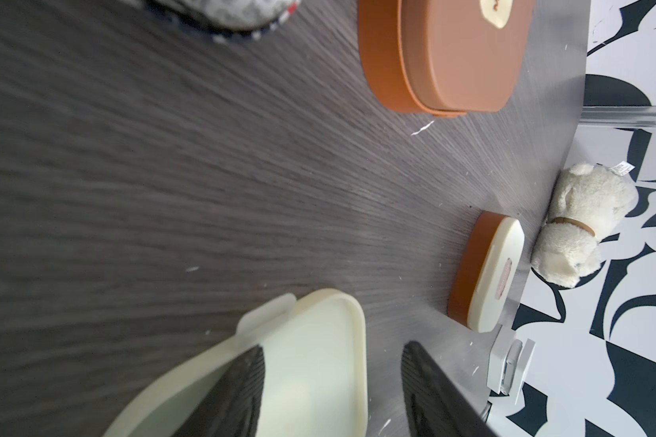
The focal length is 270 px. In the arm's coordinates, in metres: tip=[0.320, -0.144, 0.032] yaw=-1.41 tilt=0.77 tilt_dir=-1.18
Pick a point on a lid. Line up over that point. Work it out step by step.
Lid: at (308, 333)
Where the gripper would land: (296, 332)
Error right in the picture ≈ 0.006 m
Error up in the picture ≈ -0.004 m
Picture right, in the arm's axes = (cos(yaw), sin(yaw)) = (cos(-1.41), sin(-1.41)) = (0.160, -0.987)
Picture up, in the arm's axes = (-sin(yaw), cos(yaw)) = (0.987, 0.160)
Move = error right · picture right + error up · picture up = 0.006 · (0.160, -0.987) + (-0.004) · (0.987, 0.160) = (-0.003, -0.007) m
Target = tip + move = (0.320, -0.144) + (-0.003, -0.007) = (0.317, -0.151) m
Distance to move = √((-0.003)² + (-0.007)²) = 0.008 m
Lined up to begin with (within 0.02 m)? 0.008 < 0.02, so yes
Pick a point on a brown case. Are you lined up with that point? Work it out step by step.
Brown case: at (440, 59)
Where the gripper would land: (296, 332)
Error right in the picture ≈ 0.044 m
Error up in the picture ≈ 0.094 m
Picture right, in the arm's axes = (cos(yaw), sin(yaw)) = (cos(-1.41), sin(-1.41)) = (0.160, -0.987)
Picture up, in the arm's axes = (-sin(yaw), cos(yaw)) = (0.987, 0.160)
Move = error right · picture right + error up · picture up = 0.044 · (0.160, -0.987) + 0.094 · (0.987, 0.160) = (0.100, -0.028) m
Target = tip + move = (0.320, -0.144) + (0.100, -0.028) = (0.420, -0.172) m
Distance to move = √(0.100² + (-0.028)²) = 0.104 m
Lined up (within 0.02 m)? 0.104 ≥ 0.02, so no
